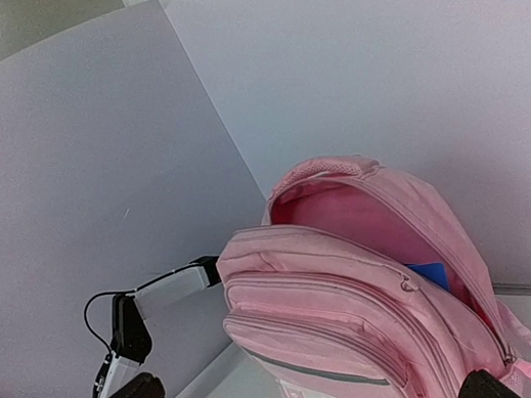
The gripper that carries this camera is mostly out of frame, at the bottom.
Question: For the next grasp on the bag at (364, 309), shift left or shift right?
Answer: Right, I think.

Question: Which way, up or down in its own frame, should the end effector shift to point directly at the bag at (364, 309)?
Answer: Shift down.

